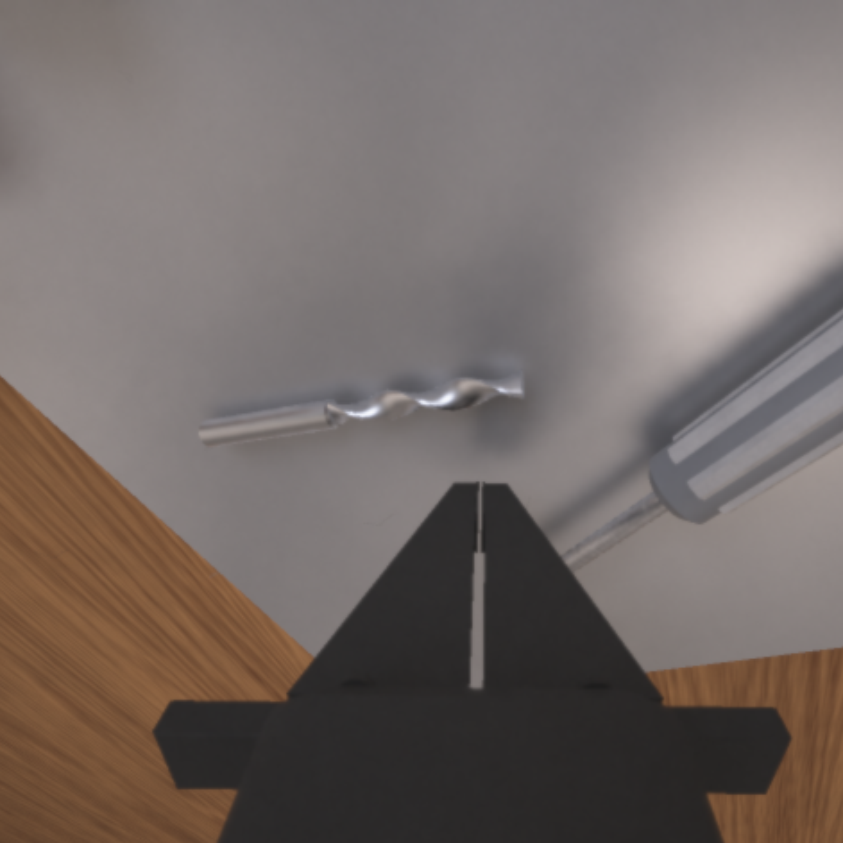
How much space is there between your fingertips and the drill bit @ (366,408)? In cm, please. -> Roughly 4.1 cm
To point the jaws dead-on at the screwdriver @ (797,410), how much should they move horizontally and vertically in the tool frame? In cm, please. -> Right by 6.7 cm; up by 3.9 cm
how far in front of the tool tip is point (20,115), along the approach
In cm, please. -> Roughly 1.5 cm
